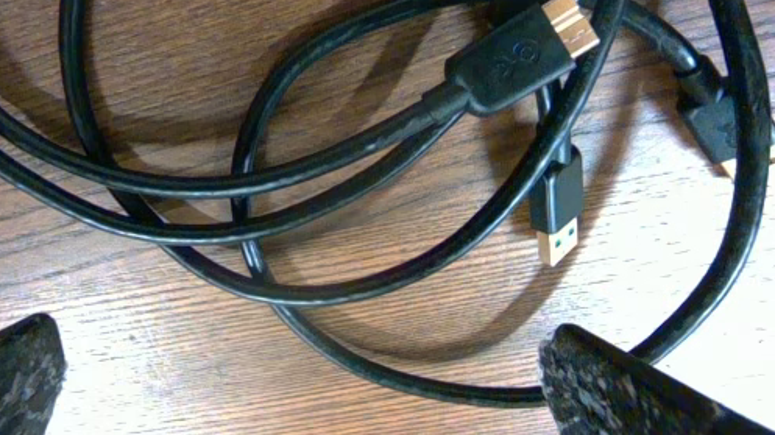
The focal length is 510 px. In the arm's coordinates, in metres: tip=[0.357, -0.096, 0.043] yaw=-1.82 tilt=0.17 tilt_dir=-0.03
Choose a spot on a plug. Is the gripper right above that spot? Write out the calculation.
Plug: at (523, 56)
Going straight down, the gripper lands at: (318, 233)
Offset right in the picture ≈ 0.040 m
Offset up in the picture ≈ 0.053 m
Picture right, in the arm's axes = (cos(yaw), sin(yaw)) = (cos(-1.82), sin(-1.82)) = (-0.247, -0.969)
Picture up, in the arm's axes = (-sin(yaw), cos(yaw)) = (0.969, -0.247)
Move = offset right × picture right + offset up × picture up = 0.040 × (-0.247, -0.969) + 0.053 × (0.969, -0.247) = (0.041, -0.052) m
Target = tip + move = (0.357, -0.096) + (0.041, -0.052) = (0.398, -0.148) m
Distance to move = √(0.041² + (-0.052)²) = 0.066 m
Lined up (within 0.02 m)? 0.066 ≥ 0.02, so no
